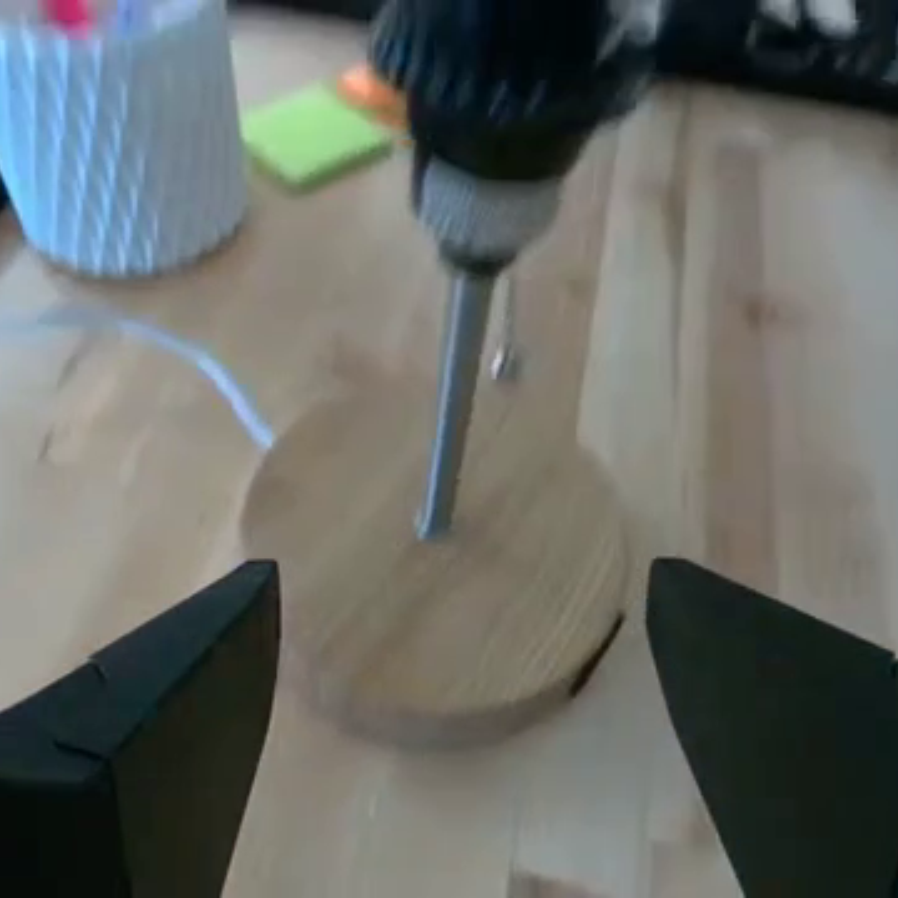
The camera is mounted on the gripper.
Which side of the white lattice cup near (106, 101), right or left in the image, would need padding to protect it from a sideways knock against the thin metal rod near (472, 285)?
right
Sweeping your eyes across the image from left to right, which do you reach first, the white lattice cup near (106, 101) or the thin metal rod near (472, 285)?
the white lattice cup
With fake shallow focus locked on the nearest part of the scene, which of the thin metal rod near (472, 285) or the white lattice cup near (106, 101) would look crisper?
the thin metal rod
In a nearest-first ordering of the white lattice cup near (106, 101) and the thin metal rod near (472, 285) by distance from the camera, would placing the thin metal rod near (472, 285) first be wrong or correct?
correct
